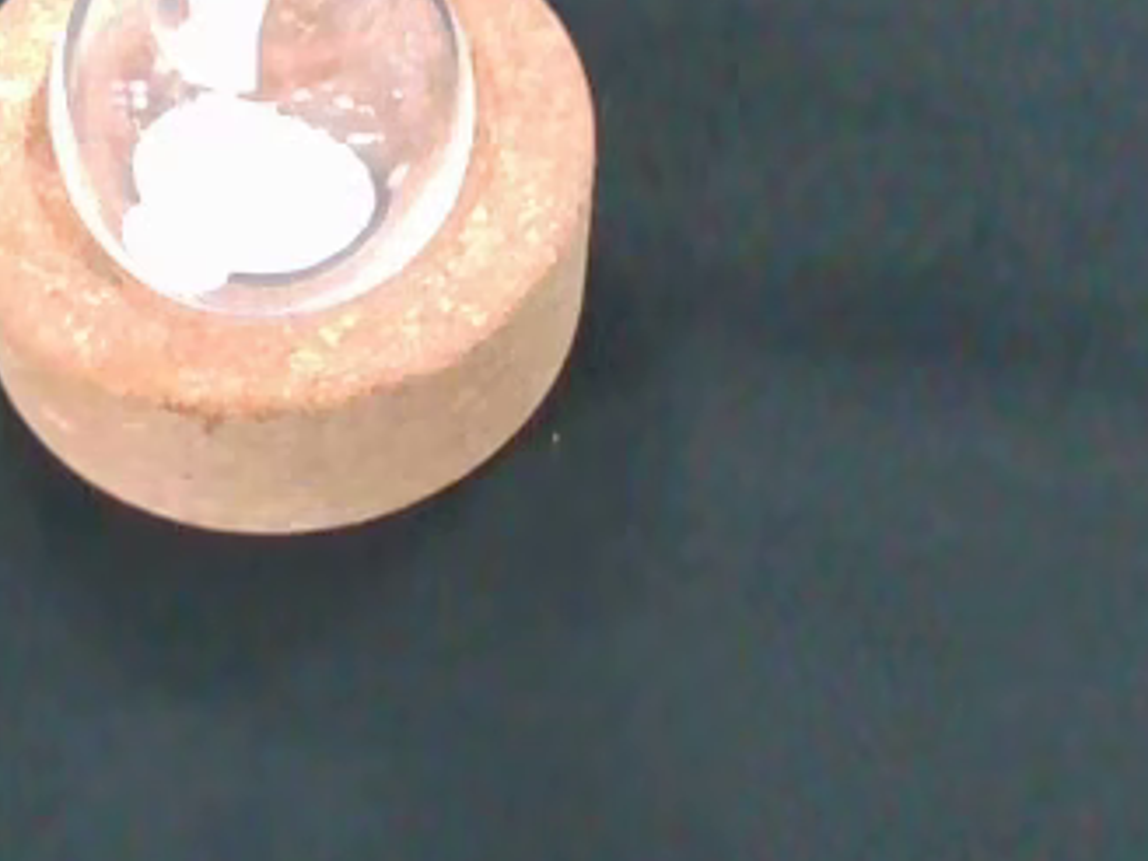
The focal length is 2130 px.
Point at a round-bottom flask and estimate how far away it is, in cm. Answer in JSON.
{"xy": [264, 99], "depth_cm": 23.9}
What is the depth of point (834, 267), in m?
0.277
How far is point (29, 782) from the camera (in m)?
0.250
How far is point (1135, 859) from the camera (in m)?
0.239
